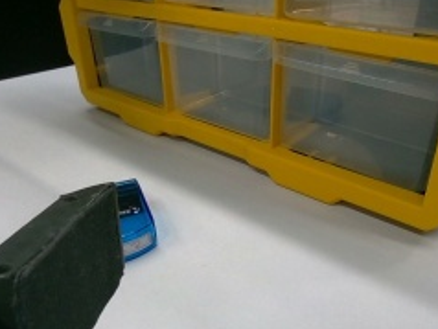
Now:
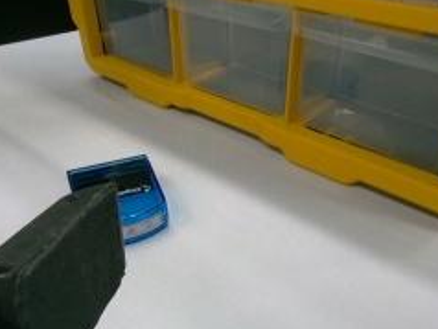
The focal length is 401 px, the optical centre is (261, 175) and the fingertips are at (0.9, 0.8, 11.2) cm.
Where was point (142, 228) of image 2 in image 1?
[131, 249]
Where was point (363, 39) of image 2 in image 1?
[336, 66]
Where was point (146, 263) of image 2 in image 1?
[134, 282]
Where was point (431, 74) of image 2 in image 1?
[403, 96]
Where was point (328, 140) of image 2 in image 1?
[311, 162]
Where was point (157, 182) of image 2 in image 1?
[146, 205]
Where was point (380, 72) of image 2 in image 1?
[360, 97]
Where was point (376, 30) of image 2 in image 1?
[349, 57]
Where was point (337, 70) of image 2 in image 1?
[320, 96]
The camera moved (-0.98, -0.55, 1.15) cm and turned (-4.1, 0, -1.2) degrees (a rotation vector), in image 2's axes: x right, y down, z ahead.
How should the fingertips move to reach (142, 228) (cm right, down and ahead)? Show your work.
Same point in image 1: (131, 249)
Lens distortion: small
Without the rotation = (131, 249) rotated by (4.1, 0, 1.2) degrees = (131, 217)
Disparity in x = 131 − 142 = -11 px
Pixels from centre = 131 − 261 = -130 px
Depth = (focal length × move right − pixels from centre × move ahead) ÷ disparity = (401 × (-0.98) − (-130) × 1.15) ÷ (-11) = (-392.98 − (-149.5)) ÷ (-11) = -243.48 ÷ (-11) = 22.1 cm
Right of the camera = (x − centre x) × depth ÷ focal length = (142 − 261) × 22.1 ÷ 401 = -6.6 cm
Down from the camera = (y − centre y) × depth ÷ focal length = (228 − 175) × 22.1 ÷ 401 = 2.9 cm
Offset = (right, down, depth) − fingertips = (-6.6, 2.9, 22.1) − (0.9, 0.8, 11.2) = (-7.5, 2.1, 10.9) cm
Would closing now pinch that exact spot? no
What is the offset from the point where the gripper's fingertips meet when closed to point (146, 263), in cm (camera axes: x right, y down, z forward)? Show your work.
Same point in image 1: (134, 282)
Lens distortion: small
Without the rotation = (134, 282) rotated by (4.1, 0, 1.2) degrees = (134, 249)
Disparity in y = 249 − 263 = -14 px
Pixels from centre = 249 − 175 = 74 px
Depth = (focal length × move down − pixels from centre × move ahead) ÷ disparity = (401 × (-0.55) − 74 × 1.15) ÷ (-14) = (-220.55 − 85.1) ÷ (-14) = -305.65 ÷ (-14) = 21.8 cm
Right of the camera = (x − centre x) × depth ÷ focal length = (146 − 261) × 21.8 ÷ 401 = -6.3 cm
Down from the camera = (y − centre y) × depth ÷ focal length = (263 − 175) × 21.8 ÷ 401 = 4.8 cm
Offset = (right, down, depth) − fingertips = (-6.3, 4.8, 21.8) − (0.9, 0.8, 11.2) = (-7.2, 4.0, 10.6) cm
Would closing now pinch that exact spot? no
